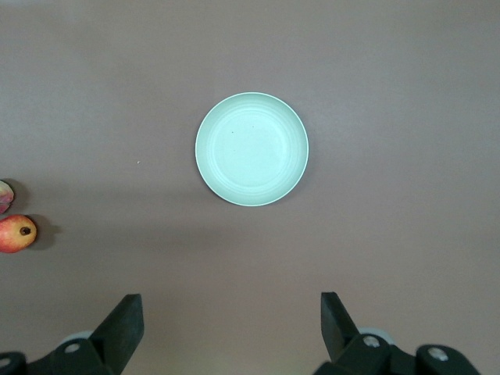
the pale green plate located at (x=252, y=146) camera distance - 24.4 inches
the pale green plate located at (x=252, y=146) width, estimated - 8.9 inches
